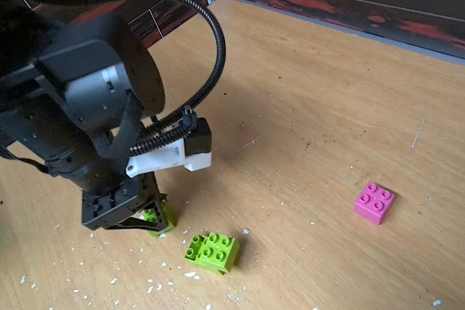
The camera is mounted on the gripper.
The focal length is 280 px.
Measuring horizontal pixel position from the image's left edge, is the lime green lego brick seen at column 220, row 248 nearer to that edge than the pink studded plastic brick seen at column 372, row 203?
yes
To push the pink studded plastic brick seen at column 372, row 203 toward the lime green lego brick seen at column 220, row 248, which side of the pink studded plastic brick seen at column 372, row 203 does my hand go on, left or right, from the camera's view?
right
